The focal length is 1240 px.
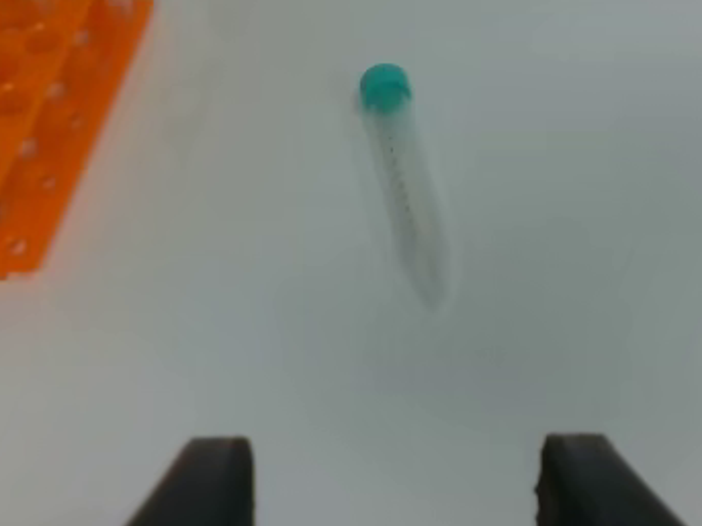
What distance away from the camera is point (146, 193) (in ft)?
1.652

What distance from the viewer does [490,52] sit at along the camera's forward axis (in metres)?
0.535

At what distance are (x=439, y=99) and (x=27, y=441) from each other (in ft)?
0.705

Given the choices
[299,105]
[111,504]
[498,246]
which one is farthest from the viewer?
[299,105]

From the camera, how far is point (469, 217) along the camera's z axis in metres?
0.479

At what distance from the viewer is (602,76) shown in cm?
51.9

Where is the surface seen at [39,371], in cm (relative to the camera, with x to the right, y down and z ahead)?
(-11.2, 3.9, 45.5)

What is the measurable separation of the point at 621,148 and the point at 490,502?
0.163 meters

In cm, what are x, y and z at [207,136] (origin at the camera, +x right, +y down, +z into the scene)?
(-6.0, -5.3, 52.1)

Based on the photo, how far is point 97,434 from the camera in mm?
436

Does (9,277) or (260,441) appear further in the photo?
(9,277)

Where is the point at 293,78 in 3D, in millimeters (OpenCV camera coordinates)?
(-25, -80, 538)

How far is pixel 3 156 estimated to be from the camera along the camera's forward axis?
0.452m

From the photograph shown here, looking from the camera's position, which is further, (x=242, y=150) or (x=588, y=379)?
(x=242, y=150)

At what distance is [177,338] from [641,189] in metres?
0.186

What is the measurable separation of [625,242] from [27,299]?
0.226 metres

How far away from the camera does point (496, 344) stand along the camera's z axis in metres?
0.442

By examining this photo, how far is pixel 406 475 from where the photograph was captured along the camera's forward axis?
0.414 meters

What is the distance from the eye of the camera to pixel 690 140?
49.3cm

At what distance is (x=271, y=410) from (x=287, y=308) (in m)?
0.044

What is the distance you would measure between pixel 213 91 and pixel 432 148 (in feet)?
0.335

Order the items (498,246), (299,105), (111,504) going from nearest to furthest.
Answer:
(111,504)
(498,246)
(299,105)

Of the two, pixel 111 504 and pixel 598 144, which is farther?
pixel 598 144
